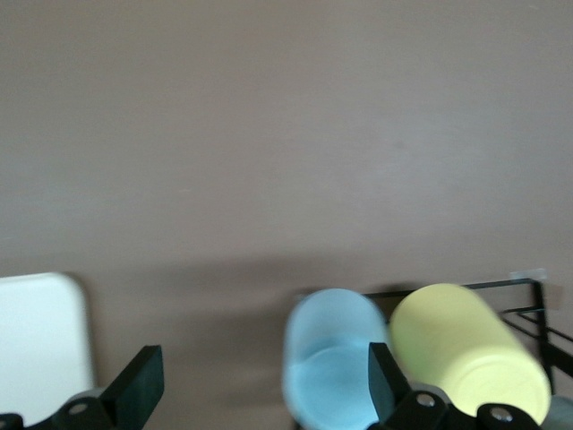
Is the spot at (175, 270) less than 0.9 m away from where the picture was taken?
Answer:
yes
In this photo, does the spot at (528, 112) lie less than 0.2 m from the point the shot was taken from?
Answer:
no
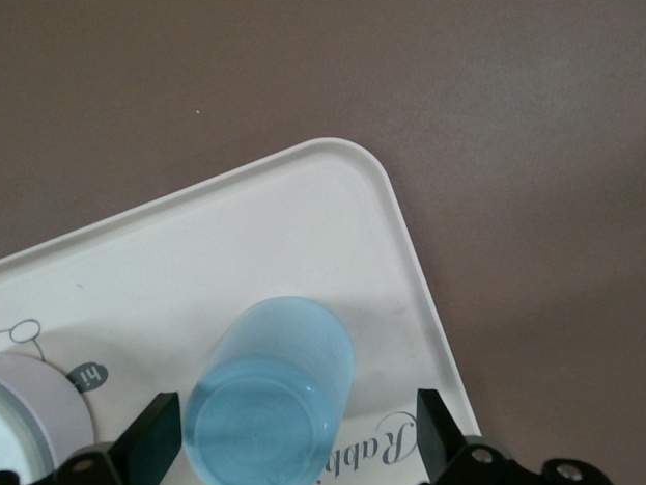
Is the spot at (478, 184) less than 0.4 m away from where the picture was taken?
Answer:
yes
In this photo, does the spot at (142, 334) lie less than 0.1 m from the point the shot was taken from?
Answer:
no
